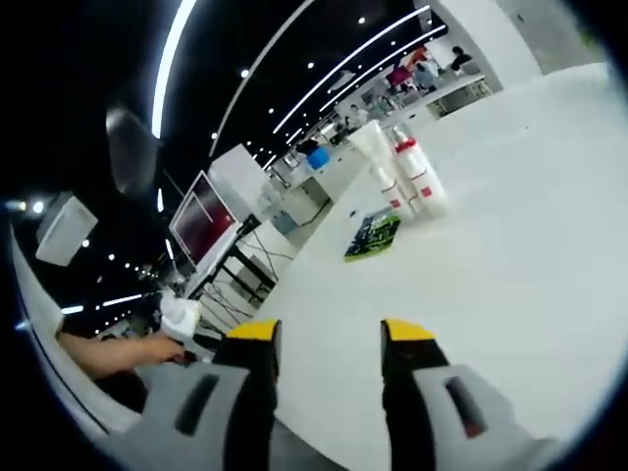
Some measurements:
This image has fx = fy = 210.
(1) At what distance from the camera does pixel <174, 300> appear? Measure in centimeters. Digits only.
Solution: 24.6
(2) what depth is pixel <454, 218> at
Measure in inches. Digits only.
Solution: 10.8
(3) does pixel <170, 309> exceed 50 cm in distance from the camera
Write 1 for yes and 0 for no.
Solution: 0
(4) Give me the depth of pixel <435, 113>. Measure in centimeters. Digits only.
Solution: 202.0
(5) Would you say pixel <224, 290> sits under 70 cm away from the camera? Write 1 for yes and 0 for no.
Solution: 0
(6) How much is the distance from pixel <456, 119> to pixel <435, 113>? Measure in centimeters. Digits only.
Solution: 190.9
